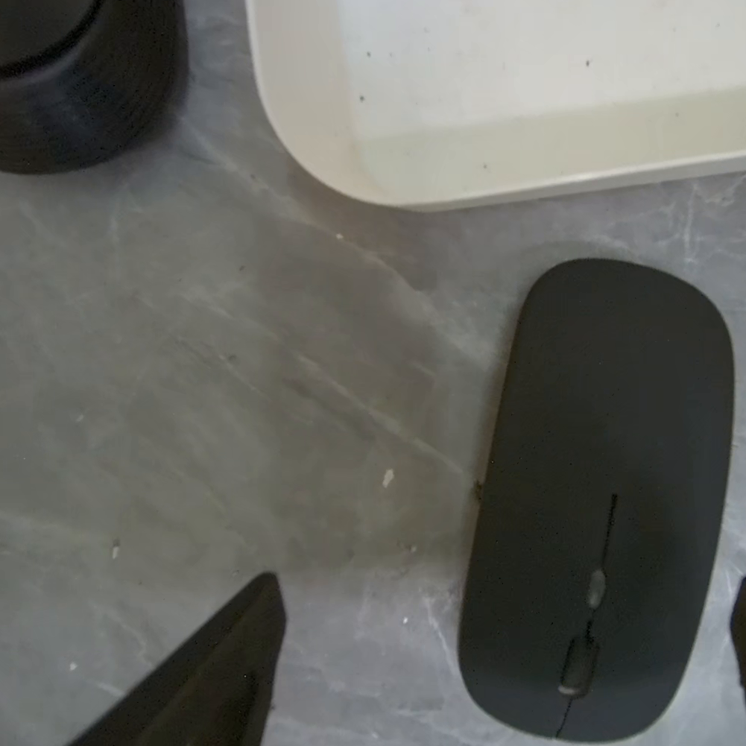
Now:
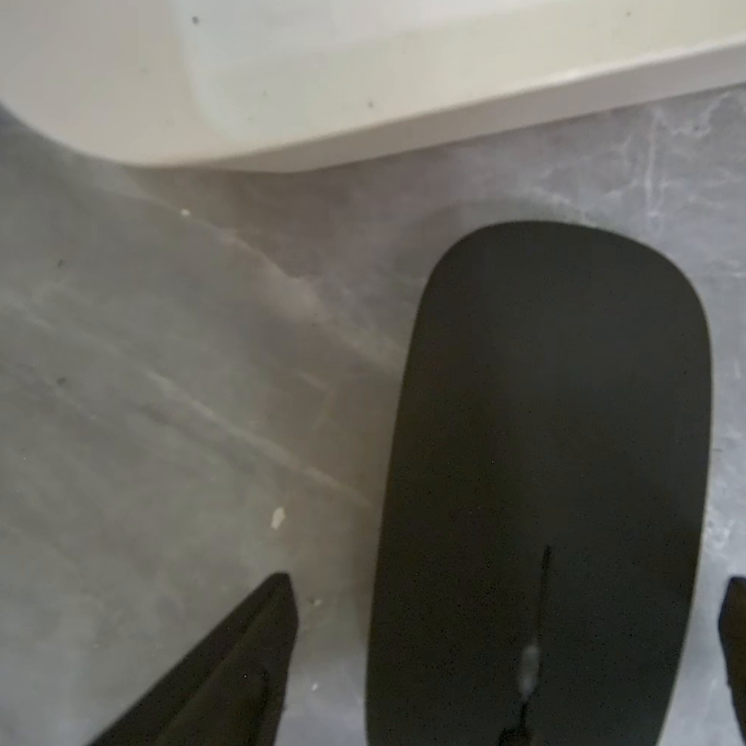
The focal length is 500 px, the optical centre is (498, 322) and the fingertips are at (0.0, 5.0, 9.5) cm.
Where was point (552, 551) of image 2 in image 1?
[615, 510]
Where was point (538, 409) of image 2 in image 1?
[601, 401]
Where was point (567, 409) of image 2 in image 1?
[622, 403]
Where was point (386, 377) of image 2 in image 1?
[480, 371]
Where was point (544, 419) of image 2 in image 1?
[605, 409]
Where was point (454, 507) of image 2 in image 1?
[532, 473]
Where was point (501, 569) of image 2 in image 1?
[565, 526]
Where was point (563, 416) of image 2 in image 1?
[619, 408]
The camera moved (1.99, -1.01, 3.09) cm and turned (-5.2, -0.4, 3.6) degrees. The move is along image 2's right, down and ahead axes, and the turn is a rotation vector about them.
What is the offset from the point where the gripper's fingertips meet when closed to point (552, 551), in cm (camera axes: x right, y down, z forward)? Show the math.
In image 1: (615, 510)
Lens distortion: small
Without the rotation = (615, 510) rotated by (5.2, 0.4, -3.6) degrees = (625, 453)
Disparity in y = 453 - 551 = -98 px
Pixels from centre = 453 - 322 = 131 px
Depth = (focal length * move down - pixels from centre * move ahead) / disparity = (500 * (-1.01) - 131 * 3.09) / (-98) = (-505 - 404.79) / (-98) = -909.79 / (-98) = 9.3 cm
Right of the camera ~ 1.0 cm
Down from the camera ~ 4.0 cm
Offset = (right, down, depth) - fingertips = (1.0, 4.0, 9.3) - (0.0, 5.0, 9.5) = (1.0, -1.0, -0.2) cm
Would closing now pinch that exact spot? maybe
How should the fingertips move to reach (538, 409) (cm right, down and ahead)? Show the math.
In image 1: (601, 401)
Lens distortion: small
Without the rotation = (601, 401) rotated by (5.2, 0.4, -3.6) degrees = (607, 348)
Disparity in x = 607 - 538 = 69 px
Pixels from centre = 607 - 498 = 109 px
Depth = (focal length * move right - pixels from centre * move ahead) / disparity = (500 * 1.99 - 109 * 3.09) / 69 = (995 - 336.81) / 69 = 658.19 / 69 = 9.5 cm
Right of the camera = (x - centre x) * depth / focal length = (538 - 498) * 9.5 / 500 = 0.8 cm
Down from the camera = (y - centre y) * depth / focal length = (409 - 322) * 9.5 / 500 = 1.7 cm
Offset = (right, down, depth) - fingertips = (0.8, 1.7, 9.5) - (0.0, 5.0, 9.5) = (0.8, -3.3, 0.0) cm
Would closing now pinch that exact spot? no
